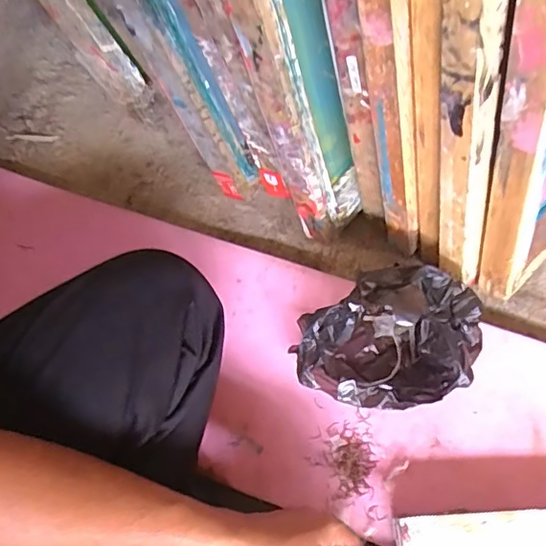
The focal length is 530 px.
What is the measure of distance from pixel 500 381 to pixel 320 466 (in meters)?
0.226

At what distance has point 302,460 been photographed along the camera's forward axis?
579 mm

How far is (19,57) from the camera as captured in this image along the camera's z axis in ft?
2.448

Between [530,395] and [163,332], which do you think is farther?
[530,395]

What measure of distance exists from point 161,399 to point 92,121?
483mm

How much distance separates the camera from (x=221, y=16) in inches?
18.78

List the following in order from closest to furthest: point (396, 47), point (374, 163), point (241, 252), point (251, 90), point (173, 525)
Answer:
point (173, 525) < point (396, 47) < point (251, 90) < point (374, 163) < point (241, 252)

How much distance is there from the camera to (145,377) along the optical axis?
45.7cm

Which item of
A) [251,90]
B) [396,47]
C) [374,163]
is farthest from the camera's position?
[374,163]

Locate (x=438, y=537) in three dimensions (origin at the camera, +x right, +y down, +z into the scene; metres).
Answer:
(0.157, 0.251, 0.506)

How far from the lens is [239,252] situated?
2.188 feet

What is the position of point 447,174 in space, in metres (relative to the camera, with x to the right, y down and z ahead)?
(0.175, -0.098, 0.533)

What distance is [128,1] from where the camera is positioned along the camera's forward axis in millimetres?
502

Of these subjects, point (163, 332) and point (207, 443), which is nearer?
point (163, 332)

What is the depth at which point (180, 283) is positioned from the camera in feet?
1.628

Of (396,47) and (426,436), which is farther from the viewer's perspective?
(426,436)

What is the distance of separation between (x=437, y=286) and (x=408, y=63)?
0.234 m

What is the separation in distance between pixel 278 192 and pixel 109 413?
37.2cm

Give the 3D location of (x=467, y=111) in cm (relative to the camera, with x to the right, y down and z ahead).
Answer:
(16.7, -13.8, 45.7)

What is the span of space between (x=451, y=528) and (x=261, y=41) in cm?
48.3

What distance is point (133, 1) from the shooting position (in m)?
0.498

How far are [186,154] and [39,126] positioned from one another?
0.211m

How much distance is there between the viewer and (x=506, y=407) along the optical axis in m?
0.597
